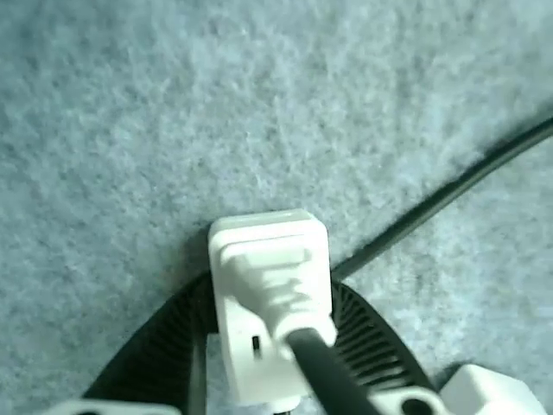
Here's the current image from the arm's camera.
depth order point (44, 367) vs point (29, 168) - farther ... Point (44, 367).
true distance point (22, 54) to point (114, 162) ... 34mm.
viewer distance to point (77, 58) ... 101mm.
farther item, point (47, 389) vs point (22, 54) ... Point (47, 389).
